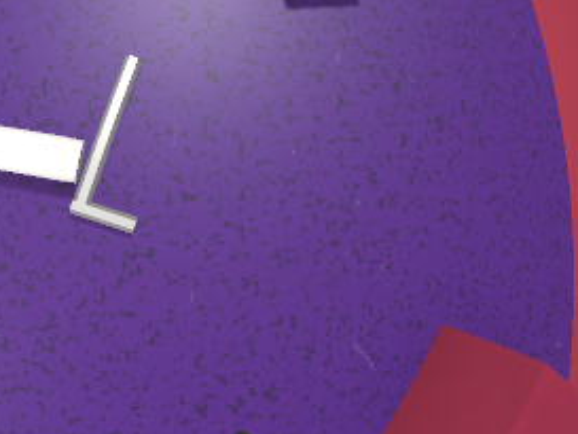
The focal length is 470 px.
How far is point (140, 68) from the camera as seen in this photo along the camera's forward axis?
164 millimetres

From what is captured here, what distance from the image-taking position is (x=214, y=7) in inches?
6.83

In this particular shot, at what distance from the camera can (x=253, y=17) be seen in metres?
0.178

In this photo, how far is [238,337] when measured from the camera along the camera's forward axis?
17.6 cm

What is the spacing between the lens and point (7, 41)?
147 millimetres

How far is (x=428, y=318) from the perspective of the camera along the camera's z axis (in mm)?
205

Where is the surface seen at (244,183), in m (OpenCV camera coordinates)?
(-0.016, -0.013, 0.177)

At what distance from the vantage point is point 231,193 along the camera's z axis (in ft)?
0.574

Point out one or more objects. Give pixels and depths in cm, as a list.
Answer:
- plug (9, 149): 13.7 cm
- hex key (100, 155): 15.4 cm

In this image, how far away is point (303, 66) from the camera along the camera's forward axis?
185mm

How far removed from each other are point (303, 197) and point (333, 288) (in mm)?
38

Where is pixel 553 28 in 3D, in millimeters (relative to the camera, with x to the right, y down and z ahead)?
(746, -517, 1114)
